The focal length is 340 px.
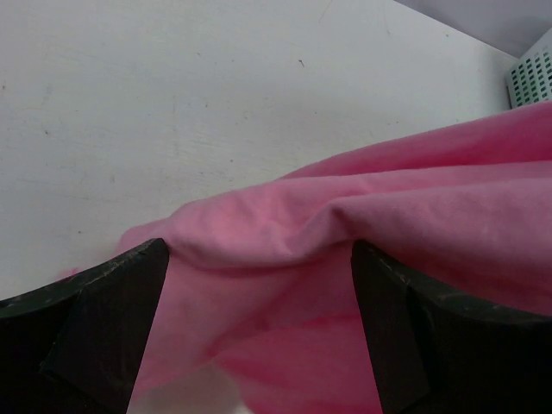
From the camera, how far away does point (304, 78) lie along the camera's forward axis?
406mm

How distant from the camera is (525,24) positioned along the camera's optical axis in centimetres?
55.9

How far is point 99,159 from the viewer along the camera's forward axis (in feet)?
0.97

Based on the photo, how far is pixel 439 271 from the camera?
0.13m

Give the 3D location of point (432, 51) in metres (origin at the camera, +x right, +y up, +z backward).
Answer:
(0.253, 0.247, -0.520)

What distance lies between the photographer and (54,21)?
307 millimetres

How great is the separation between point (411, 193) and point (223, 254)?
0.08 metres

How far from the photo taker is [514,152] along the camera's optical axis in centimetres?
14.3

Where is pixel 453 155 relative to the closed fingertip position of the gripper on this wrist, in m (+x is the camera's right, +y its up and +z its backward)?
(0.089, 0.041, -0.003)

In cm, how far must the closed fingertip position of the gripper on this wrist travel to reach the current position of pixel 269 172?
21.6

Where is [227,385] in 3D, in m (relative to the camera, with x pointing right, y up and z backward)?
(-0.035, -0.147, -0.281)

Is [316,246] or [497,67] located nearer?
[316,246]

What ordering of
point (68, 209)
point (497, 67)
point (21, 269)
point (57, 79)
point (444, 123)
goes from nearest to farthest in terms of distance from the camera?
point (21, 269) → point (68, 209) → point (57, 79) → point (444, 123) → point (497, 67)

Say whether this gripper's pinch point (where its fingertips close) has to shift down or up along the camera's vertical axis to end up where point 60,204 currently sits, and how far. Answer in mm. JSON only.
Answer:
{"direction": "up", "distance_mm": 21}

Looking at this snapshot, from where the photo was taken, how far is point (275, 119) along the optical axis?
376mm

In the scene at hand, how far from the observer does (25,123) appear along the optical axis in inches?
10.96

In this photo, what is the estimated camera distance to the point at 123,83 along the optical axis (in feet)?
1.05

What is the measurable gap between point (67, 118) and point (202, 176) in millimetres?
126

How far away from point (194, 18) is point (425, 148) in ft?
1.04

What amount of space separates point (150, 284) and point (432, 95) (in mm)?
502

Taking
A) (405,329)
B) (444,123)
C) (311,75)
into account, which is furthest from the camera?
(444,123)

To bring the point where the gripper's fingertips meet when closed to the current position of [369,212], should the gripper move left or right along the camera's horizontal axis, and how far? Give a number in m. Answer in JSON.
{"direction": "right", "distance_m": 0.043}

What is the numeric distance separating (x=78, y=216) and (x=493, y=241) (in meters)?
0.29

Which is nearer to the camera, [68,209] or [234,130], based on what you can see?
[68,209]

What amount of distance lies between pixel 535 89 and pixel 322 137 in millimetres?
390

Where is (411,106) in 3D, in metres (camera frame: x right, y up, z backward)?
(0.199, 0.145, -0.470)
